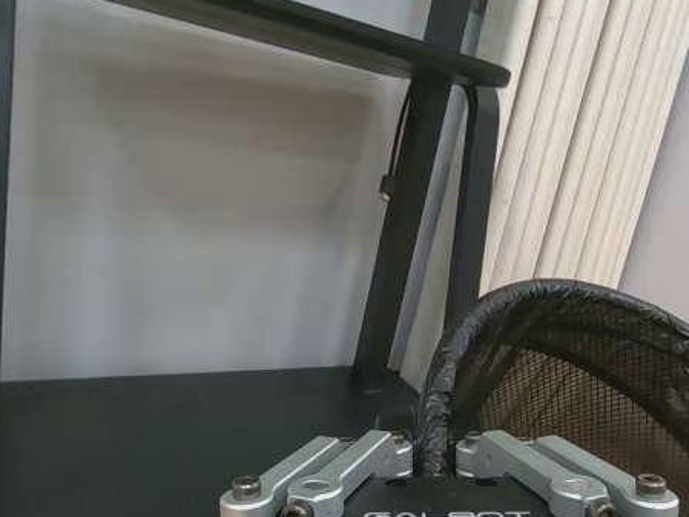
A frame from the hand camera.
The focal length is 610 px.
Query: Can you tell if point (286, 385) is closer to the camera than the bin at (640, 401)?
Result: no
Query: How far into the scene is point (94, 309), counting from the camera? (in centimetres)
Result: It's about 85.9 centimetres away.
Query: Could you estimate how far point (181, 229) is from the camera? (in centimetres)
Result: Its depth is about 87.7 centimetres.
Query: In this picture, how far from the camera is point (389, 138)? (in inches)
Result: It's about 38.2 inches away.
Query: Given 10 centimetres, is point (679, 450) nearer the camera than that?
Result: no
